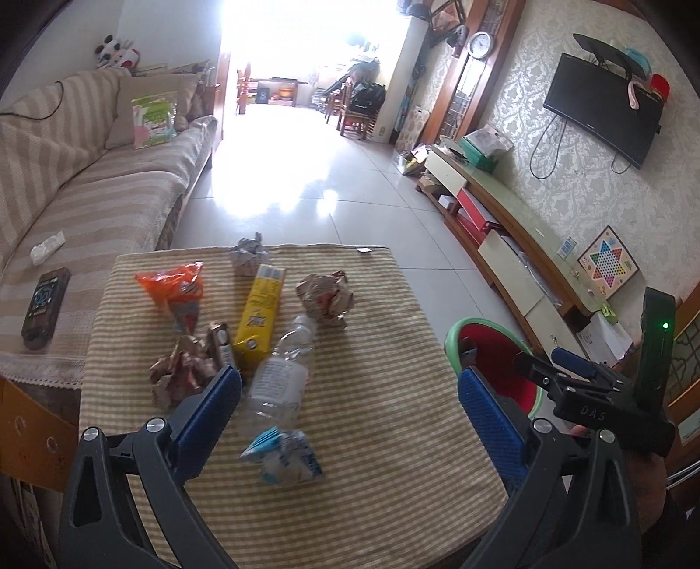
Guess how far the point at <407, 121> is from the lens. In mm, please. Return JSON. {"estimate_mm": 2522}
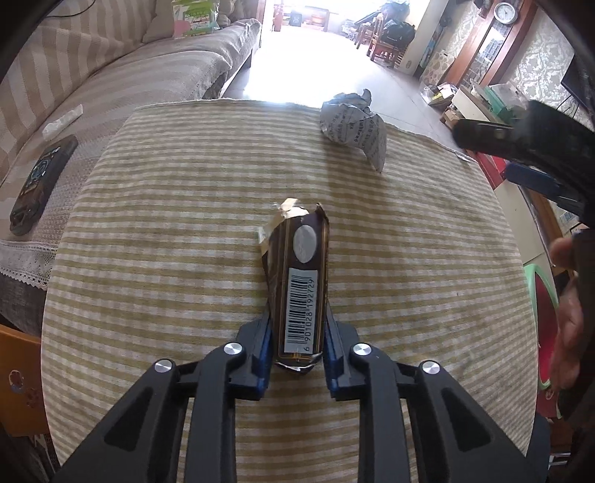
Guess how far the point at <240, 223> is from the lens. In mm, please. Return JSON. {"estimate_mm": 155}
